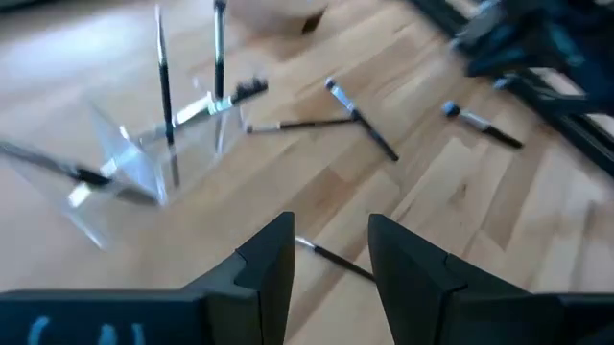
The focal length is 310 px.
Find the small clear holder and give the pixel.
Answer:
(134, 157)

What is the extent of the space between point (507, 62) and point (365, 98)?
0.544ft

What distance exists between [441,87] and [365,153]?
8.36 inches

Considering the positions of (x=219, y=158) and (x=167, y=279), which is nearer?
(x=167, y=279)

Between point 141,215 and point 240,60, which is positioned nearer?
point 141,215

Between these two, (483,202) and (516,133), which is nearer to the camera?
(483,202)

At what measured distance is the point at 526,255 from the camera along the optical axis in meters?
0.385

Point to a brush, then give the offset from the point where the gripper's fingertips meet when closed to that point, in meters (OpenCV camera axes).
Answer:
(335,259), offset (0.015, 0.063, 0.195)

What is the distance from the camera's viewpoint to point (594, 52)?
10.41 inches

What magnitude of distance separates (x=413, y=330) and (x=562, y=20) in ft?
1.106

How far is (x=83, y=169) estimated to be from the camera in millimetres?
208

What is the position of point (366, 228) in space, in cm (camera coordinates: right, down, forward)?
(6.0, 5.6, 33.1)

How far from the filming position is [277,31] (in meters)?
0.415

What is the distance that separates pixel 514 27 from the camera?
0.998ft

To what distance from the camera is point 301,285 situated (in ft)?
0.930

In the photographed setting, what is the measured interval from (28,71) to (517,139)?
2.073 feet

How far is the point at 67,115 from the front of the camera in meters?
0.285

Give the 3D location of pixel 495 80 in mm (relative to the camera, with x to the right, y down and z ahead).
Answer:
(329, -167, 545)

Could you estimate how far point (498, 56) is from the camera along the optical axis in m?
0.317
